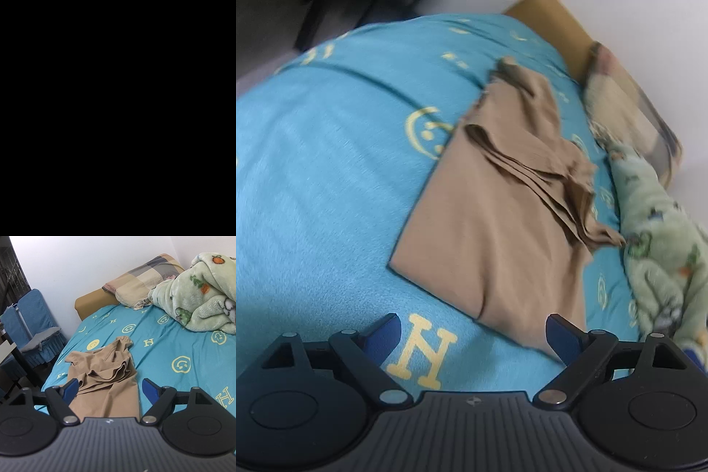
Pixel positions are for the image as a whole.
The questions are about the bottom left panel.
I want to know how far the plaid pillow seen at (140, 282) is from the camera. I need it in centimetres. 89.7
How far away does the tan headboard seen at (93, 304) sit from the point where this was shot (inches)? 44.3
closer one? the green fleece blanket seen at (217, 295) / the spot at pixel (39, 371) green fleece blanket seen at (217, 295)
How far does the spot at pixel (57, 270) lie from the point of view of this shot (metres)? 1.060
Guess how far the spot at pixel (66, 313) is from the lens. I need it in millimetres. 1323
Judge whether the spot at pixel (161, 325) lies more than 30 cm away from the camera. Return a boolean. true
